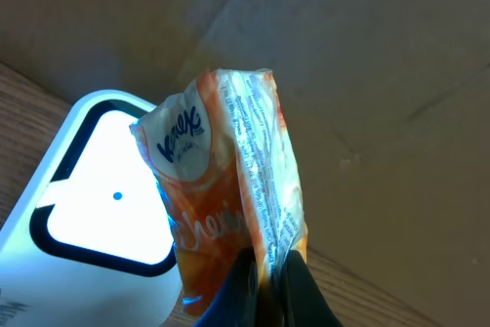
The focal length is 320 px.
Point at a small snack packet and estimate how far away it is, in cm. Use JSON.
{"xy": [213, 141], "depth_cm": 8.7}
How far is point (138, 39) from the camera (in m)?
0.21
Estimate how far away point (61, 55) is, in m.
0.23
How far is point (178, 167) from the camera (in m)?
0.10
